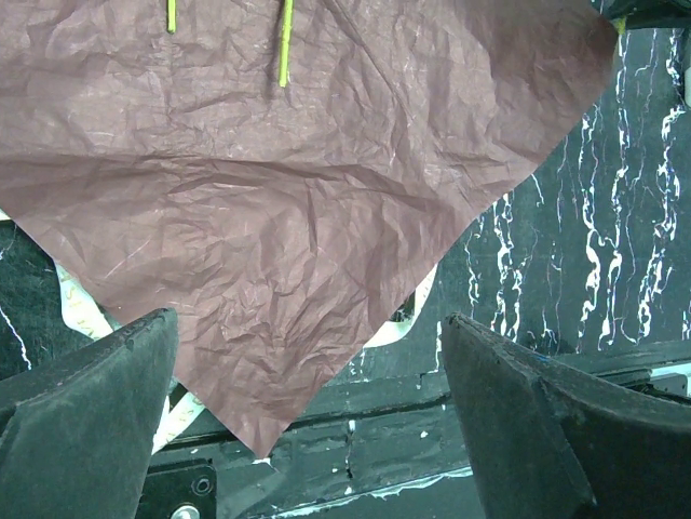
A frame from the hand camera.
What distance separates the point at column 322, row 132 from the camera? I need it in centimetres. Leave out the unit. 34.8
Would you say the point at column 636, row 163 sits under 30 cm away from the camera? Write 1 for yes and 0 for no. 0
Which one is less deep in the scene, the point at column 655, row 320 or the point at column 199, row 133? point at column 199, row 133
